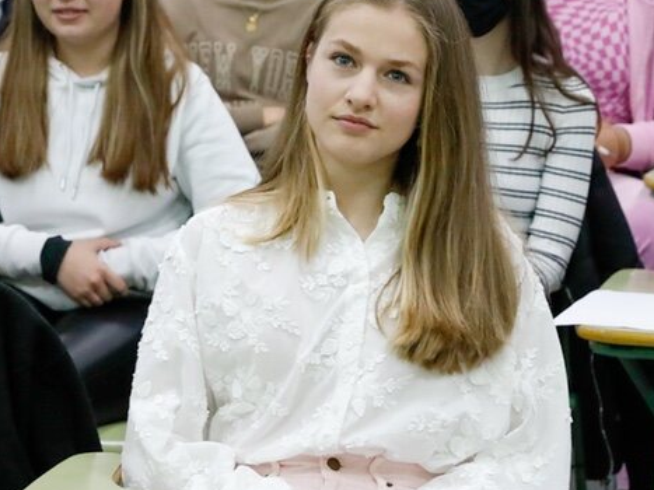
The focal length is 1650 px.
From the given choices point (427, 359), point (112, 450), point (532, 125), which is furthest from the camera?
point (532, 125)

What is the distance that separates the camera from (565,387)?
211 cm

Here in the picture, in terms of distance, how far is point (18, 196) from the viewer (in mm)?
3055

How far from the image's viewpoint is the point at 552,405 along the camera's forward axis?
2102 millimetres

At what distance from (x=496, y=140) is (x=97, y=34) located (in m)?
0.78

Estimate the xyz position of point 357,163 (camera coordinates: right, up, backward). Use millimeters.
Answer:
(40, 108, -2163)

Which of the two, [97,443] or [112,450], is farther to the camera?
[112,450]

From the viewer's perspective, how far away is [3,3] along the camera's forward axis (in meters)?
3.80

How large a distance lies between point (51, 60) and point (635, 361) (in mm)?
1221

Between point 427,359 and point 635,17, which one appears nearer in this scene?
point 427,359

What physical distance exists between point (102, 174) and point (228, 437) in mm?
1015

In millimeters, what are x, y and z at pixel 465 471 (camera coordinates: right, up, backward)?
(173, -283, -2055)

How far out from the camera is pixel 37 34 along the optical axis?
313cm

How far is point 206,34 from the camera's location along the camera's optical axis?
11.7ft

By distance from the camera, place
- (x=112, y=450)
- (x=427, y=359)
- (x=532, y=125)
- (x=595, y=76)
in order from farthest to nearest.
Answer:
(x=595, y=76)
(x=532, y=125)
(x=112, y=450)
(x=427, y=359)

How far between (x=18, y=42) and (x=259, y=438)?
1315 millimetres

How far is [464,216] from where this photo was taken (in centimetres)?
213

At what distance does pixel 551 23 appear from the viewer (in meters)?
3.16

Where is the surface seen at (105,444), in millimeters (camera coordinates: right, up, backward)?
(-345, -311, -2569)

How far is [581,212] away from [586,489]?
0.53 metres

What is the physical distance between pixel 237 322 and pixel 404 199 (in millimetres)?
289

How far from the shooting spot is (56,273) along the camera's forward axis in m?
2.95

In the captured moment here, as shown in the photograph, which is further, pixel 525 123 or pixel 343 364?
pixel 525 123
